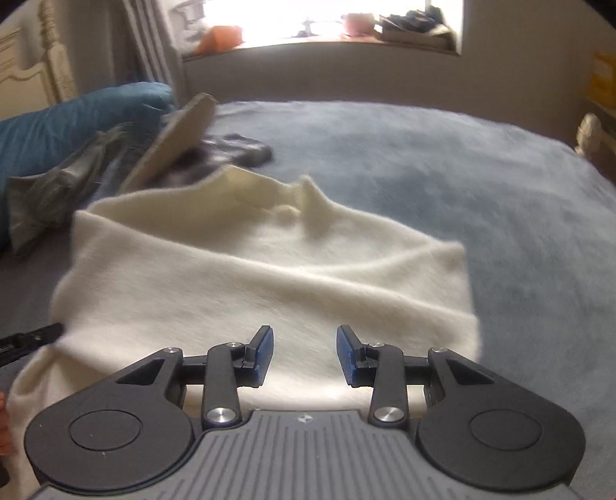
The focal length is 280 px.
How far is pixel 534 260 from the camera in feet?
0.857

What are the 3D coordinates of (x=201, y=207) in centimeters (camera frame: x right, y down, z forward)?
(-11.5, -6.2, 30.3)

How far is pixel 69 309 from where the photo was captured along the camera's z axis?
9.14 inches

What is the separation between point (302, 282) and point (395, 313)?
7.8 centimetres

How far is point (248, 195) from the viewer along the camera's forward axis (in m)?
0.316

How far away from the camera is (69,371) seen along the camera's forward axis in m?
0.182

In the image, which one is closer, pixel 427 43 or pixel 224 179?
pixel 224 179

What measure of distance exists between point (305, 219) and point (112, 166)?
0.300 meters

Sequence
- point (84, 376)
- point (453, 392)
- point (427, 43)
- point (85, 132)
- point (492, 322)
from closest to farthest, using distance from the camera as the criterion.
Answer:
point (453, 392) → point (84, 376) → point (492, 322) → point (85, 132) → point (427, 43)

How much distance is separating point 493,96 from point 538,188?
101.1 centimetres

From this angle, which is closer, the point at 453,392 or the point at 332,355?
the point at 453,392

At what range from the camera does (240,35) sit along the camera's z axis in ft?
3.926

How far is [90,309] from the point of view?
0.754 feet

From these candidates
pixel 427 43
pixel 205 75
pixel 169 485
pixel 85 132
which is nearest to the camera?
pixel 169 485

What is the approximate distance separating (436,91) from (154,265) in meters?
1.363

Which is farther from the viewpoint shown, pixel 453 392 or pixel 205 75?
pixel 205 75

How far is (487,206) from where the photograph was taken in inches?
13.01

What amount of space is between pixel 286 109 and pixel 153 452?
73.1cm

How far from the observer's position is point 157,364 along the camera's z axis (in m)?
0.079

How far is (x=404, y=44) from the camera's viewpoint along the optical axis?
38.89 inches

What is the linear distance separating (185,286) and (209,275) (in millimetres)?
24

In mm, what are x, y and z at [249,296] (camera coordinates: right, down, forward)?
(-46, 27, 234)

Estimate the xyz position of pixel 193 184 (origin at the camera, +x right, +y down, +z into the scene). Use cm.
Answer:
(-13.3, -9.5, 31.7)
